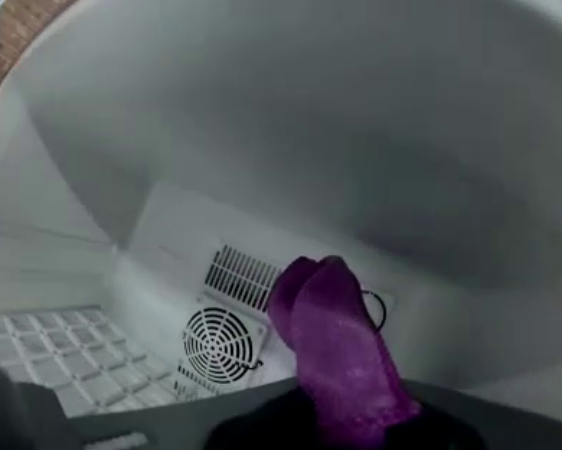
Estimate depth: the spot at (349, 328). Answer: I'd estimate 2.9 inches.
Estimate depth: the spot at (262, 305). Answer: I'd estimate 8.2 inches.
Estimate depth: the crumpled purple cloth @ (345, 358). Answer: I'd estimate 2.7 inches.
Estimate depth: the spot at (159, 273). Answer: I'd estimate 10.0 inches.
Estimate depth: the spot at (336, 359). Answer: I'd estimate 2.8 inches.
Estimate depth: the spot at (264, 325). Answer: I'd estimate 7.9 inches.
